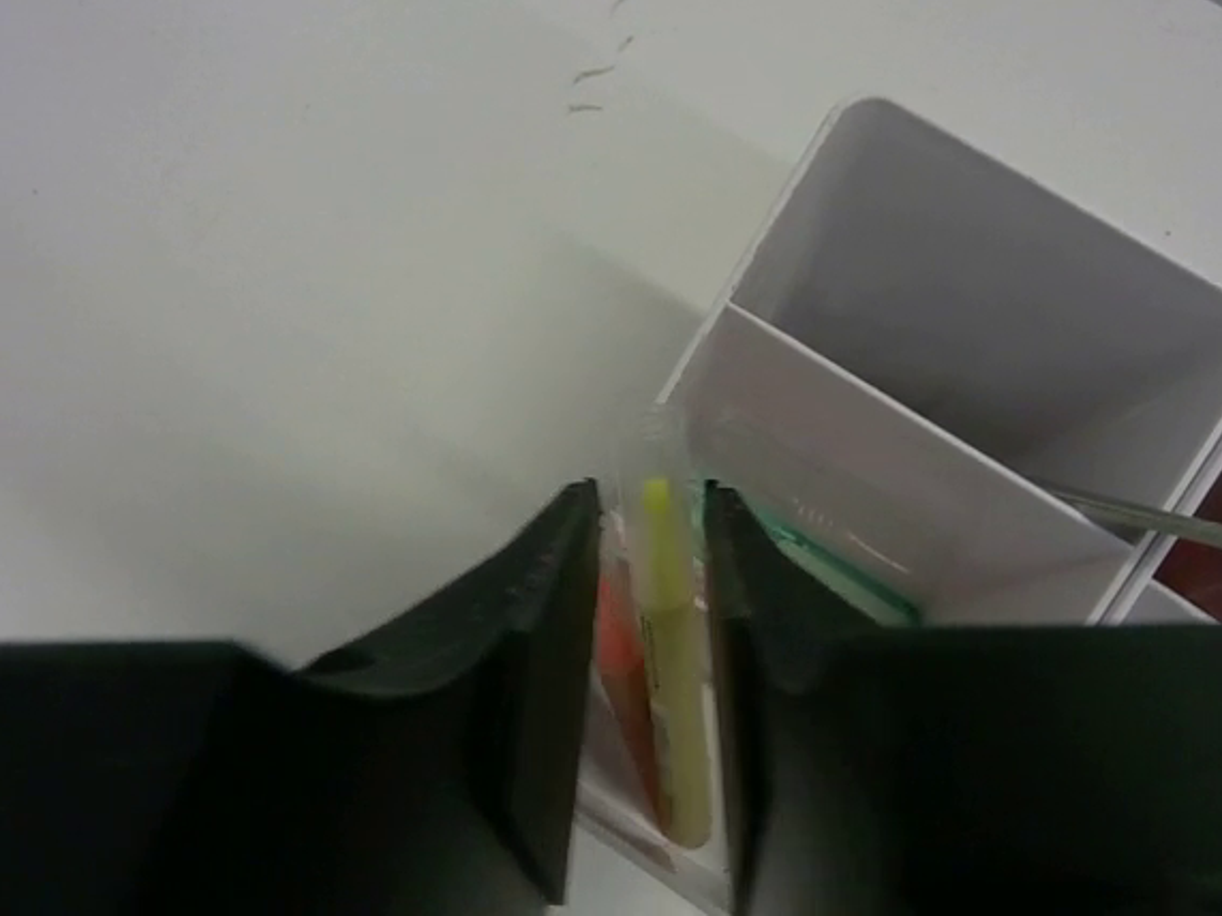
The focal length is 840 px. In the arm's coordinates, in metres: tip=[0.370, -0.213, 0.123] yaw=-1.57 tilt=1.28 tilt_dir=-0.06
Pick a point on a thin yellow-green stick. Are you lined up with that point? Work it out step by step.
Thin yellow-green stick: pixel (670, 626)
Going straight down, the gripper lands at: (597, 613)
Error right in the picture ≈ 0.006 m
Error up in the picture ≈ -0.018 m
Picture right, in the arm's axes = (cos(yaw), sin(yaw)) = (cos(-1.57), sin(-1.57)) = (0.001, -1.000)
Picture up, in the arm's axes = (-sin(yaw), cos(yaw)) = (1.000, 0.001)
Move = error right · picture right + error up · picture up = 0.006 · (0.001, -1.000) + (-0.018) · (1.000, 0.001) = (-0.018, -0.006) m
Target = tip + move = (0.370, -0.213) + (-0.018, -0.006) = (0.352, -0.219) m
Distance to move = √((-0.018)² + (-0.006)²) = 0.019 m
Lined up (within 0.02 m)? 0.019 < 0.02, so yes
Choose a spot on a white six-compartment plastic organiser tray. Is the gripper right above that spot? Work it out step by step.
White six-compartment plastic organiser tray: pixel (968, 328)
Going straight down, the gripper lands at: (597, 613)
Error right in the picture ≈ 0.082 m
Error up in the picture ≈ 0.055 m
Picture right, in the arm's axes = (cos(yaw), sin(yaw)) = (cos(-1.57), sin(-1.57)) = (0.001, -1.000)
Picture up, in the arm's axes = (-sin(yaw), cos(yaw)) = (1.000, 0.001)
Move = error right · picture right + error up · picture up = 0.082 · (0.001, -1.000) + 0.055 · (1.000, 0.001) = (0.055, -0.082) m
Target = tip + move = (0.370, -0.213) + (0.055, -0.082) = (0.425, -0.295) m
Distance to move = √(0.055² + (-0.082)²) = 0.099 m
Lined up (within 0.02 m)? 0.099 ≥ 0.02, so no
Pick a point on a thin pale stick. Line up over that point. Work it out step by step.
Thin pale stick: pixel (1171, 518)
Going straight down, the gripper lands at: (597, 613)
Error right in the picture ≈ 0.094 m
Error up in the picture ≈ -0.003 m
Picture right, in the arm's axes = (cos(yaw), sin(yaw)) = (cos(-1.57), sin(-1.57)) = (0.001, -1.000)
Picture up, in the arm's axes = (-sin(yaw), cos(yaw)) = (1.000, 0.001)
Move = error right · picture right + error up · picture up = 0.094 · (0.001, -1.000) + (-0.003) · (1.000, 0.001) = (-0.003, -0.094) m
Target = tip + move = (0.370, -0.213) + (-0.003, -0.094) = (0.367, -0.307) m
Distance to move = √((-0.003)² + (-0.094)²) = 0.094 m
Already lined up (within 0.02 m)? 0.094 ≥ 0.02, so no
